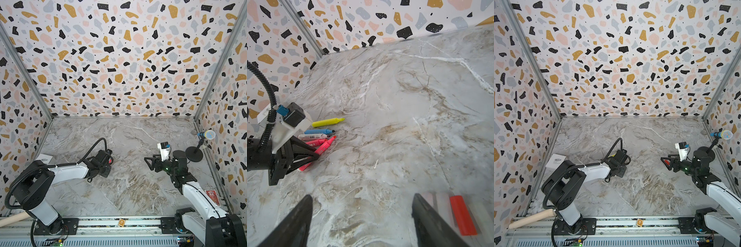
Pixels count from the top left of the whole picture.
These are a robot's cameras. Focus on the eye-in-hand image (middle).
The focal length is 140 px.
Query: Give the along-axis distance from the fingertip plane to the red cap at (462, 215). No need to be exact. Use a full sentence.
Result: The along-axis distance from the fingertips to the red cap at (462, 215) works out to 0.04m.
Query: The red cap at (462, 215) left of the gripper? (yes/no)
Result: No.
